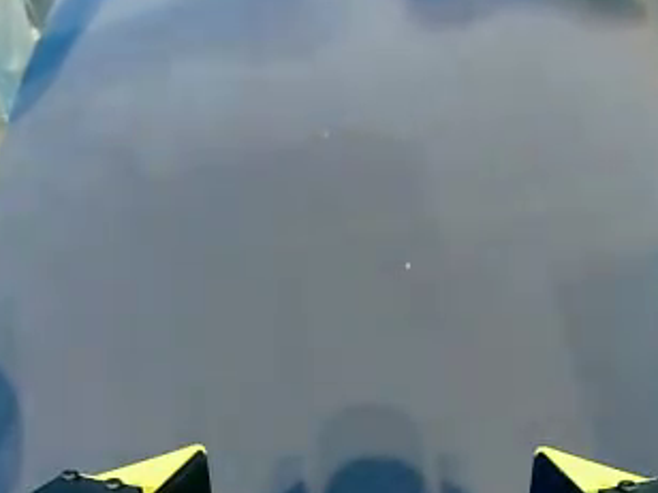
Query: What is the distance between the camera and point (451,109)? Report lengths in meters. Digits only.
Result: 0.362
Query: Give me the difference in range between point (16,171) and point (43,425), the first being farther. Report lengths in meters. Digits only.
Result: 0.107
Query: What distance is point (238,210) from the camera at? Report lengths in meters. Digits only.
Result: 0.338
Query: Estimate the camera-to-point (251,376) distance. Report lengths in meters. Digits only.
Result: 0.287
